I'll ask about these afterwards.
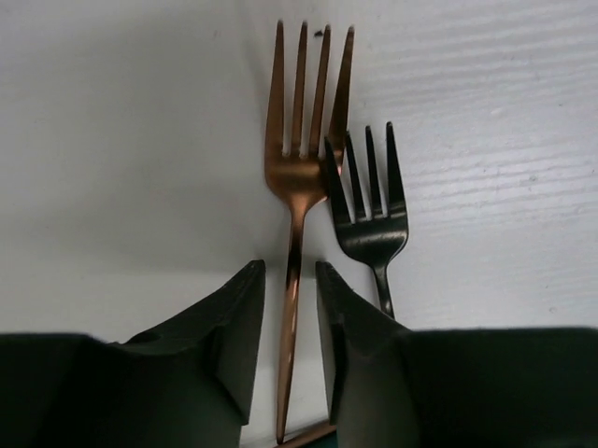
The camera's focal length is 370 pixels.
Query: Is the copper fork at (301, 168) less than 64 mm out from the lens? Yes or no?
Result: no
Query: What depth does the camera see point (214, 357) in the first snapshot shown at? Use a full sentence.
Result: Point (214, 357) in the first snapshot shown lies at roughly 70 mm from the camera.
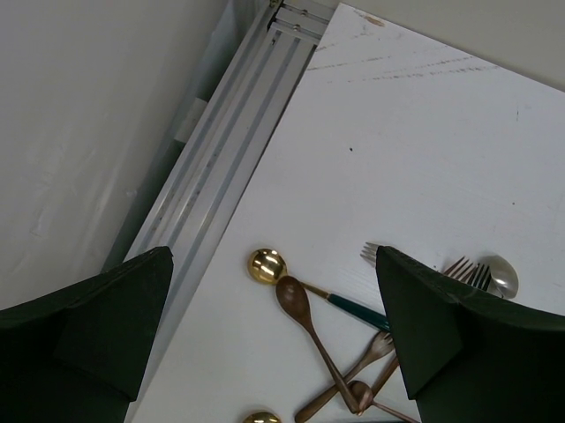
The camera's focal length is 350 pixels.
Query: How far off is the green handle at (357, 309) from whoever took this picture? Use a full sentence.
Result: Looking through the camera, the green handle at (357, 309) is about 391 mm away.
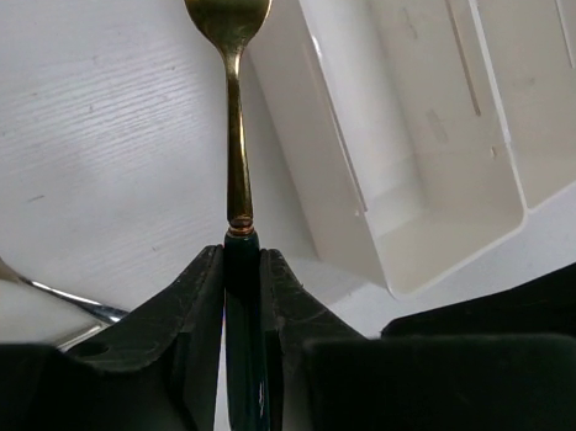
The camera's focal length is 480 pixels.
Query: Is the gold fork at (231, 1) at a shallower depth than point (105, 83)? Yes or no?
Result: yes
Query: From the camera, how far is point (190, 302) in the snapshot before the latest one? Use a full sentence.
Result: The estimated depth of point (190, 302) in the snapshot before the latest one from the camera is 390 mm.
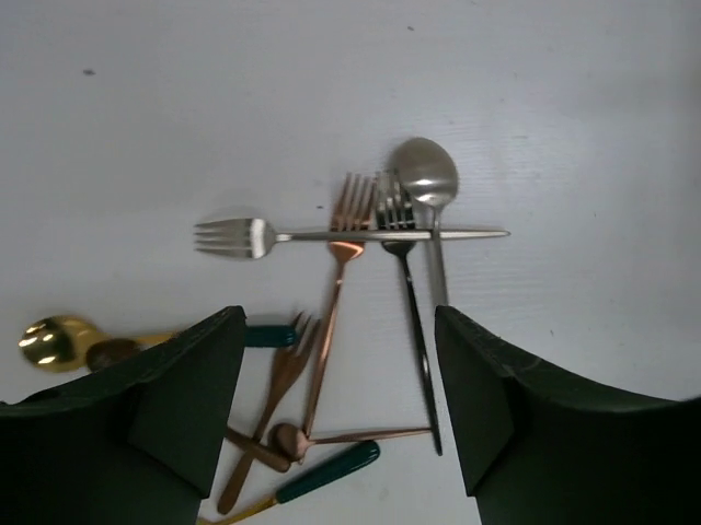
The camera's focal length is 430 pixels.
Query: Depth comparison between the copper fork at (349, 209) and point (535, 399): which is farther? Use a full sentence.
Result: In terms of distance to the camera, between the copper fork at (349, 209) and point (535, 399) the larger belongs to the copper fork at (349, 209).
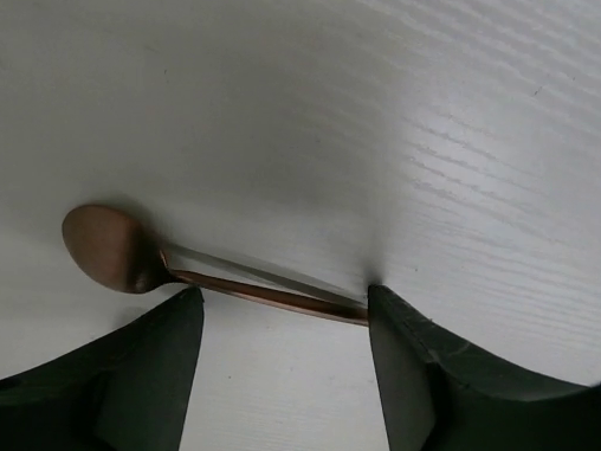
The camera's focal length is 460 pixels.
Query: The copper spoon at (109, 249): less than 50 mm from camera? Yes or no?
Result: no
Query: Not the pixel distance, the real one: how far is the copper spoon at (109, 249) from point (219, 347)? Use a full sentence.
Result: The 3D distance between the copper spoon at (109, 249) and point (219, 347) comes to 62 mm.
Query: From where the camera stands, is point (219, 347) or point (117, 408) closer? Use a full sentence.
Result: Out of point (219, 347) and point (117, 408), closest to the camera is point (117, 408).
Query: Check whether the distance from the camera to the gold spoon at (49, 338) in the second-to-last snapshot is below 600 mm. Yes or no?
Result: yes
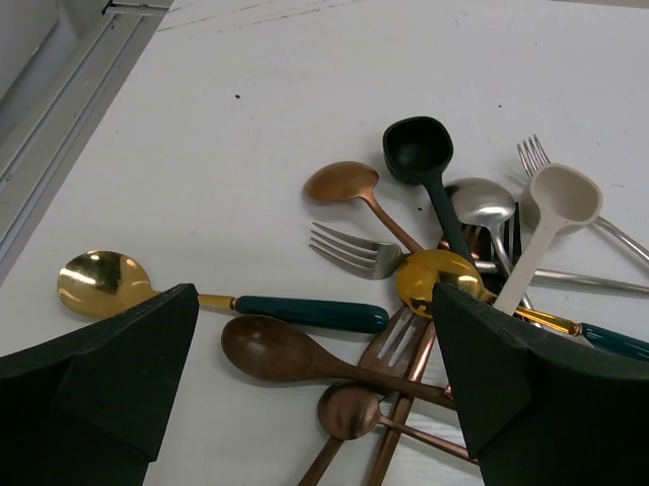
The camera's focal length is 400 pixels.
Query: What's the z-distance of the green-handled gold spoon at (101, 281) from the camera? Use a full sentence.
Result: The distance from the camera to the green-handled gold spoon at (101, 281) is 217 mm.
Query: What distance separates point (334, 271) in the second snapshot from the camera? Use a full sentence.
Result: The depth of point (334, 271) in the second snapshot is 407 mm.
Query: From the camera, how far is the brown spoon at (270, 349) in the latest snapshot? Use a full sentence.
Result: The distance from the camera to the brown spoon at (270, 349) in the latest snapshot is 200 mm.
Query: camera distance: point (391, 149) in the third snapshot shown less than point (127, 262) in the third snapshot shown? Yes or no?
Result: no
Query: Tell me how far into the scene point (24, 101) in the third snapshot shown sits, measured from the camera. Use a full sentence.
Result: The distance from the camera to point (24, 101) in the third snapshot shown is 285 mm.
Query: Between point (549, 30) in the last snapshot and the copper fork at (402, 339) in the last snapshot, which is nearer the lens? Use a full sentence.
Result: Out of the copper fork at (402, 339) in the last snapshot and point (549, 30) in the last snapshot, closest to the camera is the copper fork at (402, 339) in the last snapshot.
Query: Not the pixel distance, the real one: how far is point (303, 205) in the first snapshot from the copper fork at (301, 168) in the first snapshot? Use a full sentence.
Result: The 3D distance between point (303, 205) in the first snapshot and the copper fork at (301, 168) in the first snapshot comes to 14 mm.
